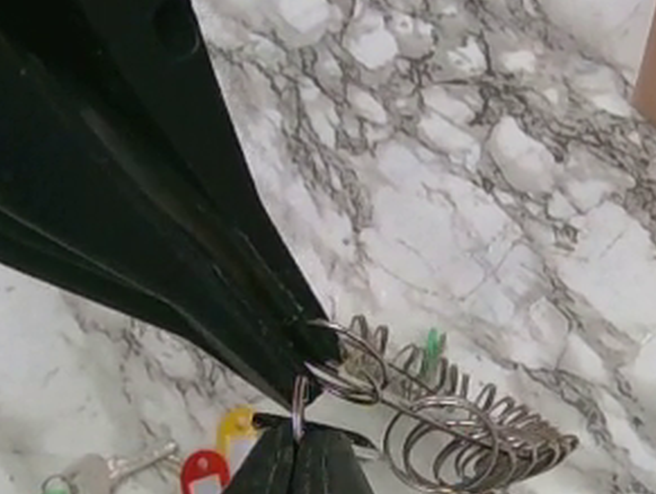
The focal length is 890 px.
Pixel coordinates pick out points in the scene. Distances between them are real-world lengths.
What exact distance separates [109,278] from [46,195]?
0.166 ft

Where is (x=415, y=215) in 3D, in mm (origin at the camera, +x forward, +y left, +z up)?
(396, -39, 13)

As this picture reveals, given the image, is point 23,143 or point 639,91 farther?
point 639,91

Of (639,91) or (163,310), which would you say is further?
(639,91)

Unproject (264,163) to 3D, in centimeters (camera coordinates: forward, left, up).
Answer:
(42.0, 2.9, 3.8)

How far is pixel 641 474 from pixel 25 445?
26.3 cm

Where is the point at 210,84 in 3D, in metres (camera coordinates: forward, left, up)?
(0.145, 0.019, 0.026)

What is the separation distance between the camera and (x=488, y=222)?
389 millimetres

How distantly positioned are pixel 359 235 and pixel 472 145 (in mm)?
65

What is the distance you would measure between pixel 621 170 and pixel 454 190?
72 millimetres

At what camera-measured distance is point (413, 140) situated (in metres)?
0.410

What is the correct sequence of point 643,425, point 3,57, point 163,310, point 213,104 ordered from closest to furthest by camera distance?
point 3,57
point 213,104
point 163,310
point 643,425

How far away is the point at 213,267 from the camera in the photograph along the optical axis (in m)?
0.155

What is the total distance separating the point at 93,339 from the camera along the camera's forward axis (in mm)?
403

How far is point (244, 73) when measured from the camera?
17.33 inches

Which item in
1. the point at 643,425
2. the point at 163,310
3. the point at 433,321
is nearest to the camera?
the point at 163,310

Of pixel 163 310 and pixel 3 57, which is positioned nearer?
pixel 3 57

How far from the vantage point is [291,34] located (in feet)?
1.453

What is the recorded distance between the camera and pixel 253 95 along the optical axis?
43.4 cm

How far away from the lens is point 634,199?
0.381 m

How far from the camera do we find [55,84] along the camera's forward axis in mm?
129

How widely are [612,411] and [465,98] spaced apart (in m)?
0.156

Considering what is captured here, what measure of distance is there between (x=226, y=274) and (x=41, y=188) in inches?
1.48
